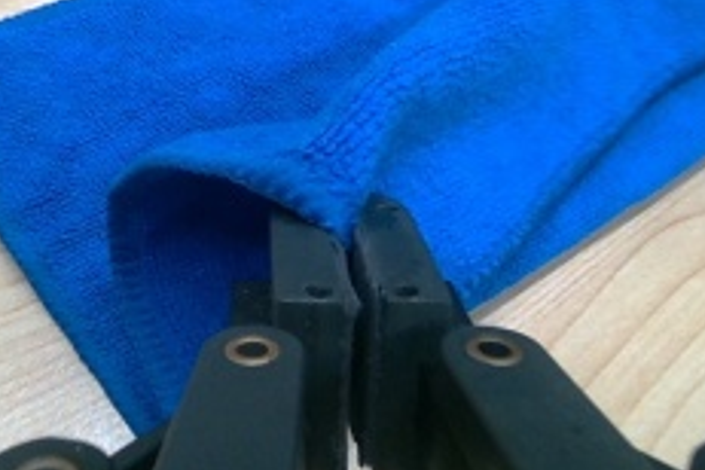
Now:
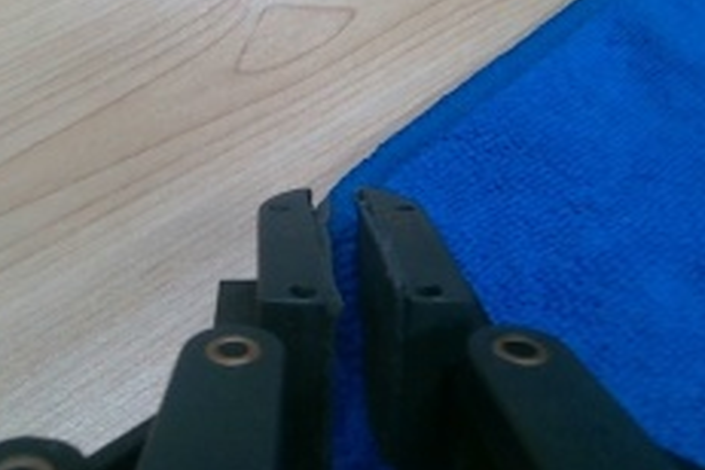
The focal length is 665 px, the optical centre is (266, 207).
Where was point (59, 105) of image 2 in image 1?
out of view
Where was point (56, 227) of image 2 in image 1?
out of view
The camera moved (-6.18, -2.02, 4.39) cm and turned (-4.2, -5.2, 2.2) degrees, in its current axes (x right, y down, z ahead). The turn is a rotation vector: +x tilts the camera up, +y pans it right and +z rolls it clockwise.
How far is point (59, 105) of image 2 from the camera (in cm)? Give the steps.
In image 1: out of view, so can't triangulate
Depth ≈ 13.1 cm
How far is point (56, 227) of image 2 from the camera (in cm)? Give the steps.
In image 1: out of view, so can't triangulate
Depth ≈ 11.8 cm
